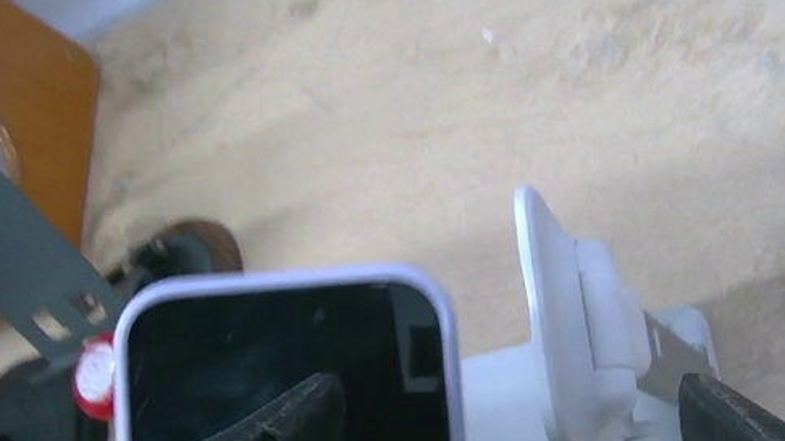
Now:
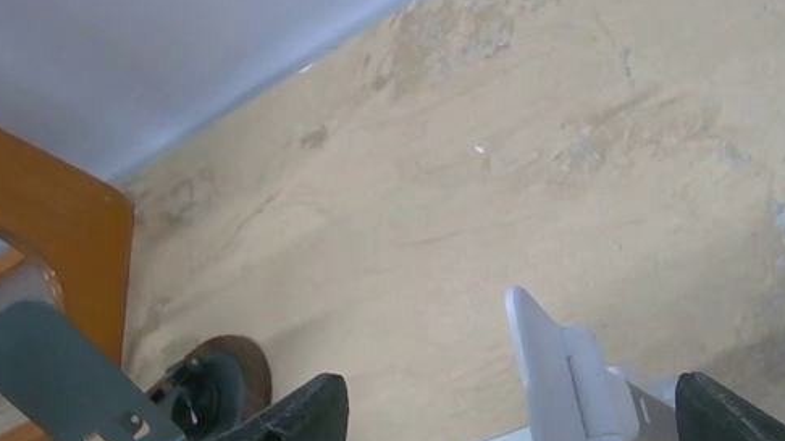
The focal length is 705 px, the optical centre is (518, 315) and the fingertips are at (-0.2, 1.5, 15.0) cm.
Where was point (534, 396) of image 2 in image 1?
[542, 322]
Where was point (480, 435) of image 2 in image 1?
[465, 349]
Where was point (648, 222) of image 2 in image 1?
[670, 133]
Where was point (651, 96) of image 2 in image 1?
out of view
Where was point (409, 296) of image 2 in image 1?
[399, 193]
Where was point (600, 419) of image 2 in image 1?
[610, 349]
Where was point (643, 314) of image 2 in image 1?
[655, 235]
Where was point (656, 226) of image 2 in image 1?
[678, 139]
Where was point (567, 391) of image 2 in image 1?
[577, 318]
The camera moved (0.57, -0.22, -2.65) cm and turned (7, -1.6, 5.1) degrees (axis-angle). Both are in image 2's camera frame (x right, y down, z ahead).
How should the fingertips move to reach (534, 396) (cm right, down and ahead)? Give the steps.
In image 1: (542, 322)
Lens distortion: small
Corrected for the turn = (542, 322) rotated by (-7, 1.6, -5.1) degrees = (566, 406)
Shift in x = 566 - 534 = 32 px
Pixels from centre = 566 - 518 = 48 px
Depth = (focal length * move right - pixels from centre * move ahead) / shift = (705 * 0.57 - 48 * (-2.65)) / 32 = (401.85 - (-127.2)) / 32 = 529.05 / 32 = 16.5 cm
Right of the camera = (x - centre x) * depth / focal length = (534 - 518) * 16.5 / 705 = 0.4 cm
Down from the camera = (y - centre y) * depth / focal length = (396 - 315) * 16.5 / 705 = 1.9 cm
From the fingertips = (right, down, depth) - fingertips = (0.4, 1.9, 16.5) - (-0.2, 1.5, 15.0) = (0.6, 0.4, 1.5) cm
Would closing now pinch that exact spot? maybe
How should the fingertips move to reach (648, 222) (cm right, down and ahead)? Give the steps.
In image 1: (670, 133)
Lens distortion: small
Corrected for the turn = (670, 133) rotated by (-7, 1.6, -5.1) degrees = (674, 208)
Shift in x = 674 - 648 = 26 px
Pixels from centre = 674 - 518 = 156 px
Depth = (focal length * move right - pixels from centre * move ahead) / shift = (705 * 0.57 - 156 * (-2.65)) / 26 = (401.85 - (-413.4)) / 26 = 815.25 / 26 = 31.4 cm
Right of the camera = (x - centre x) * depth / focal length = (648 - 518) * 31.4 / 705 = 5.8 cm
Down from the camera = (y - centre y) * depth / focal length = (222 - 315) * 31.4 / 705 = -4.1 cm
From the fingertips = (right, down, depth) - fingertips = (5.8, -4.1, 31.4) - (-0.2, 1.5, 15.0) = (6.0, -5.6, 16.4) cm
Would closing now pinch that exact spot? no
